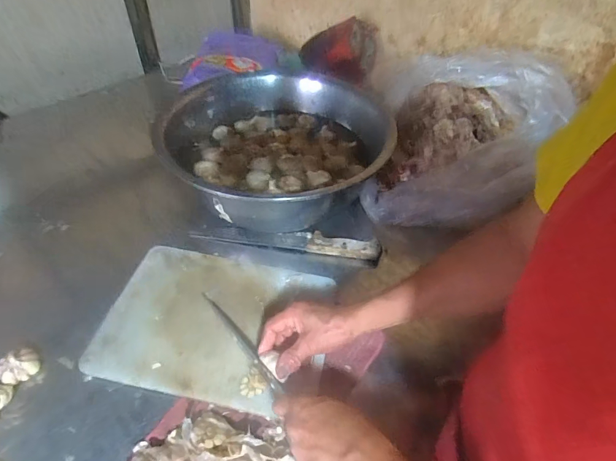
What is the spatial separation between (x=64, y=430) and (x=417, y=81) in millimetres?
844

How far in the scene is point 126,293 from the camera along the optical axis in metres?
0.609

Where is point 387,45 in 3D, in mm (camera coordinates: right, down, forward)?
(224, -524, 1055)

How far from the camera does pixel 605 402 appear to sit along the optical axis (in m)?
0.188

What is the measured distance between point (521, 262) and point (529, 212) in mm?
59

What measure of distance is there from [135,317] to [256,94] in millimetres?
562

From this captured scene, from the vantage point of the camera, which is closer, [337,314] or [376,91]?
[337,314]

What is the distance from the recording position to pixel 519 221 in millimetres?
425

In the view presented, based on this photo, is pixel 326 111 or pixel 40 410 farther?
pixel 326 111

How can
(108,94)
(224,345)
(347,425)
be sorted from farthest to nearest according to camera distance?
(108,94) > (224,345) > (347,425)

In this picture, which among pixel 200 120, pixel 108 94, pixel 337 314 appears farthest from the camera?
pixel 108 94

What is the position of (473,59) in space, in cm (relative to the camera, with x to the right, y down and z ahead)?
(33.6, -34.7, 75.8)

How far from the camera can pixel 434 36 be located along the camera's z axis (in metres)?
0.967

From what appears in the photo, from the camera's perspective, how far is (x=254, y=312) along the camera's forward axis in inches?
23.47

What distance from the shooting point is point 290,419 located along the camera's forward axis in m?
0.429

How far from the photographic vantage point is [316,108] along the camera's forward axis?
887 mm

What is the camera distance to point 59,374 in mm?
534

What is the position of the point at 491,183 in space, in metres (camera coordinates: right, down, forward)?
(0.339, -0.086, 0.689)

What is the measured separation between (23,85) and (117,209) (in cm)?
59.8

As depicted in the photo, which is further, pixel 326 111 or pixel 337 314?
pixel 326 111

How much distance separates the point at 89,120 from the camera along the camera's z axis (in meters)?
0.946

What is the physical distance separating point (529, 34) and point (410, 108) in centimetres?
33.0

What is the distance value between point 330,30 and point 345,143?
0.426 meters
